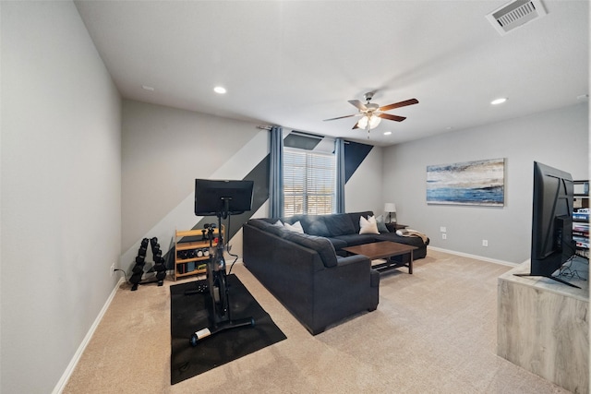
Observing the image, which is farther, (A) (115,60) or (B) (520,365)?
(A) (115,60)

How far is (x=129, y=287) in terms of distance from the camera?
2.89 metres

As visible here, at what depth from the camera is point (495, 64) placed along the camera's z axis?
7.36ft

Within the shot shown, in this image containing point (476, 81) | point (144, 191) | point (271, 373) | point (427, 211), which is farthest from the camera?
point (427, 211)

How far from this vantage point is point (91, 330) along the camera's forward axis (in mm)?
1904

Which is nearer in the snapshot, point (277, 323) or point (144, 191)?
point (277, 323)

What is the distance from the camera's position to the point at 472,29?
1772 mm

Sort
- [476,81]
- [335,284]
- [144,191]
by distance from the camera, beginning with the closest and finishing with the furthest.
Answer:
[335,284]
[476,81]
[144,191]

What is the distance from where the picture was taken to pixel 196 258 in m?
3.23

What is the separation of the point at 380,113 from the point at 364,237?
8.18 feet

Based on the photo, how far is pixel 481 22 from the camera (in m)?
1.71

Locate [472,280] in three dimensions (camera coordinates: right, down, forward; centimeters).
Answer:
(263, 125, 313)

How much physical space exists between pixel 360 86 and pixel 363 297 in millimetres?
2553

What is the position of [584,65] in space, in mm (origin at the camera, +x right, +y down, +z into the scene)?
(2955, -1348, 2152)

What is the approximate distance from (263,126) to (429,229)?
4.51 m

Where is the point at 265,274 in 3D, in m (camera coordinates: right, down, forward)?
(-0.41, 1.07, 2.90)

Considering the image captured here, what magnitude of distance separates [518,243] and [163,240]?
613 centimetres

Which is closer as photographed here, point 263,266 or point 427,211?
point 263,266

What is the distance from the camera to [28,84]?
3.65ft

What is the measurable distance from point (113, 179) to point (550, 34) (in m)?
4.77

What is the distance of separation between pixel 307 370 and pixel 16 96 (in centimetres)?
233

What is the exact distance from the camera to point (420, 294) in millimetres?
2703

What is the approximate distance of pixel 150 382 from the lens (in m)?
1.44
